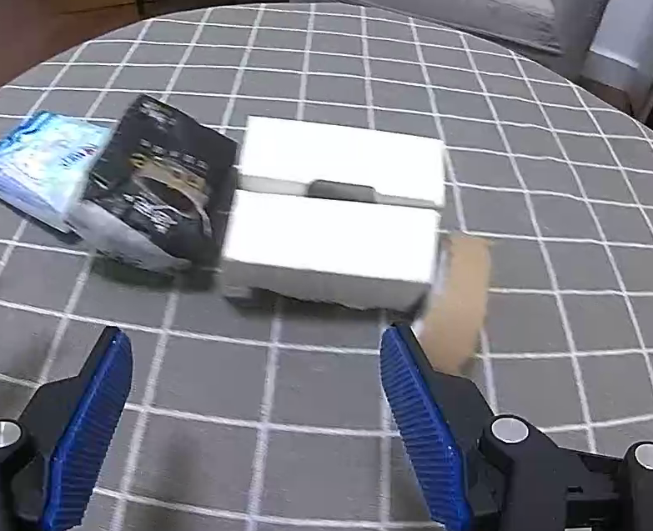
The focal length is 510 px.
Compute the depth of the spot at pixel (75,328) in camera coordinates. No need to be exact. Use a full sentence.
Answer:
The estimated depth of the spot at pixel (75,328) from the camera is 18 centimeters.
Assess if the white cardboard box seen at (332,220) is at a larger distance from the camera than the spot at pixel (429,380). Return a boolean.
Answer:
true
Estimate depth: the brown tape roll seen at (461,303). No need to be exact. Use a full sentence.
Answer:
The z-distance from the camera to the brown tape roll seen at (461,303) is 17 centimeters.
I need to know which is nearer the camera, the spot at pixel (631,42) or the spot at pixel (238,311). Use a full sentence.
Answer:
Between the spot at pixel (631,42) and the spot at pixel (238,311), the lens is nearest to the spot at pixel (238,311).
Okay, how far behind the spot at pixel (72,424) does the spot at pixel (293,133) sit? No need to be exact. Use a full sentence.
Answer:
The range offset of the spot at pixel (293,133) beyond the spot at pixel (72,424) is 11 centimeters.
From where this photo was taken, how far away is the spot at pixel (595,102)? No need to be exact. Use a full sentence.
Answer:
Measured from the camera, the spot at pixel (595,102) is 33 centimeters away.
